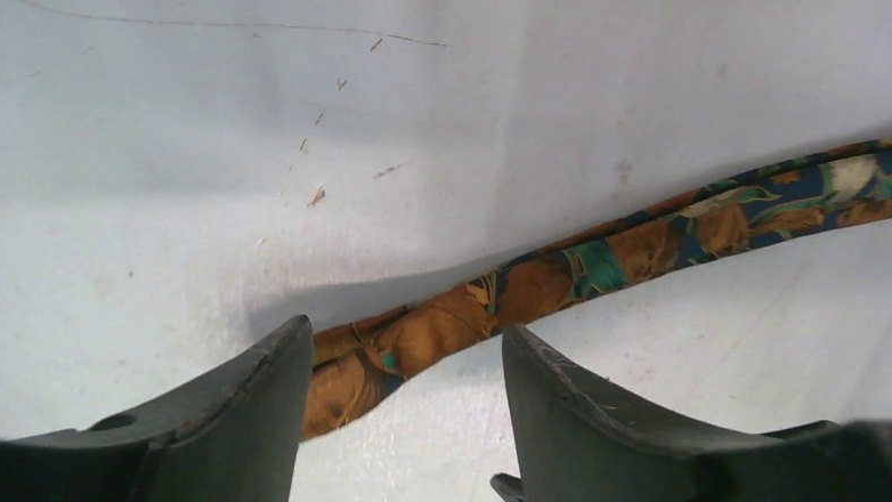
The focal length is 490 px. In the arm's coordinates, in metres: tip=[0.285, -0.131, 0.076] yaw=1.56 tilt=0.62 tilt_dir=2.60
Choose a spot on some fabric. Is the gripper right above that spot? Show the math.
Fabric: at (819, 193)
Spot straight below the gripper: (350, 263)
Error right in the image ~ 0.271 m
Error up in the image ~ 0.016 m
Image right, in the arm's axes = (cos(yaw), sin(yaw)) = (cos(1.56), sin(1.56)) = (0.011, 1.000)
Image up, in the arm's axes = (-sin(yaw), cos(yaw)) = (-1.000, 0.011)
Move = error right * image right + error up * image up = 0.271 * (0.011, 1.000) + 0.016 * (-1.000, 0.011) = (-0.013, 0.271) m
Goal = tip + move = (0.285, -0.131) + (-0.013, 0.271) = (0.272, 0.140) m
Distance to move = sqrt((-0.013)**2 + 0.271**2) = 0.271 m
Lined up (within 0.02 m)? 0.271 >= 0.02, so no
